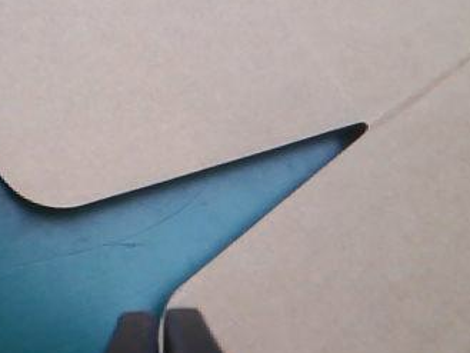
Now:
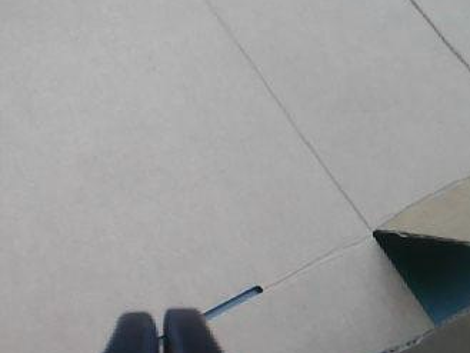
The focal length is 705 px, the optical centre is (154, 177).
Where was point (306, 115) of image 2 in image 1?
out of view
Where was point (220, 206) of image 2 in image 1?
out of view
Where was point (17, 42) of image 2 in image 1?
out of view
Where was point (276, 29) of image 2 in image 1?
out of view
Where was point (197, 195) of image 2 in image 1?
out of view
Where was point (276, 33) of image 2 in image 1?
out of view
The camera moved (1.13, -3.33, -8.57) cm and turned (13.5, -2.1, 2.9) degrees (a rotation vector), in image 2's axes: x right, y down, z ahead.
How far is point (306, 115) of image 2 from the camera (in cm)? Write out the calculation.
In image 1: out of view, so can't triangulate
Estimated depth: about 34.8 cm
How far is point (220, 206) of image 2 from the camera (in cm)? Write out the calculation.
In image 1: out of view, so can't triangulate
Estimated depth: about 32.3 cm
